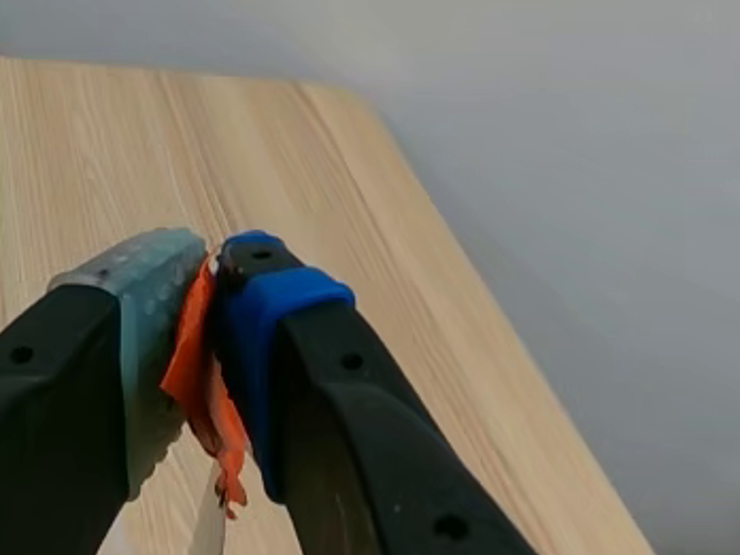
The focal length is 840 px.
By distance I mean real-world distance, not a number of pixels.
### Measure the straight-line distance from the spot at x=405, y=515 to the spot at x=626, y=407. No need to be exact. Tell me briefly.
Straight line: 1.10 m.

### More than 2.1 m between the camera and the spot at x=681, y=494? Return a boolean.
False

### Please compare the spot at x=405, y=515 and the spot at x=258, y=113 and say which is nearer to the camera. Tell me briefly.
That would be the spot at x=405, y=515.

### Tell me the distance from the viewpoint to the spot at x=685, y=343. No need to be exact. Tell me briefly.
Estimated at 1.03 m.

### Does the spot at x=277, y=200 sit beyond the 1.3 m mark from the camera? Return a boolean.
False

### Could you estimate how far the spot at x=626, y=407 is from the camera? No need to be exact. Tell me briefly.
1.11 m from the camera.

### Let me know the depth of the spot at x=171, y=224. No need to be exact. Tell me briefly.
Close to 0.63 m.

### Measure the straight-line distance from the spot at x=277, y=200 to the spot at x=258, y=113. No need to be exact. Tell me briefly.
About 0.12 m apart.

